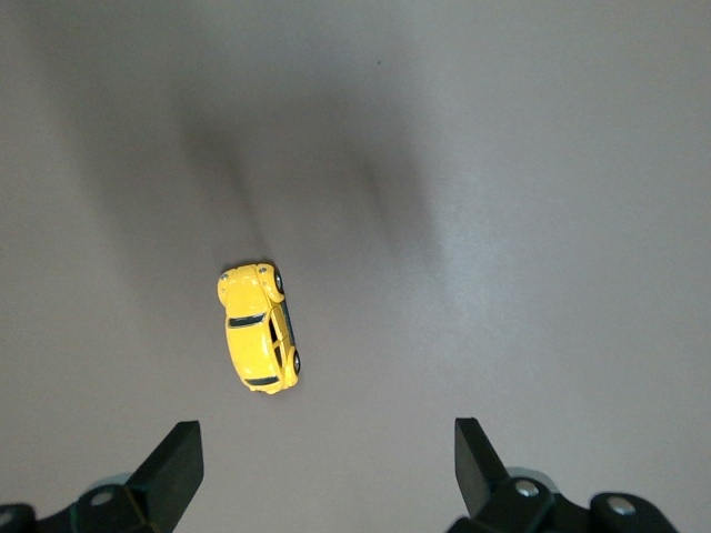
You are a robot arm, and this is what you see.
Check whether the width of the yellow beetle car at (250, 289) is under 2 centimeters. no
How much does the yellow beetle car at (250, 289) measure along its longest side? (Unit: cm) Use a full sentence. Judging from the image, the yellow beetle car at (250, 289) is about 10.1 centimeters long.
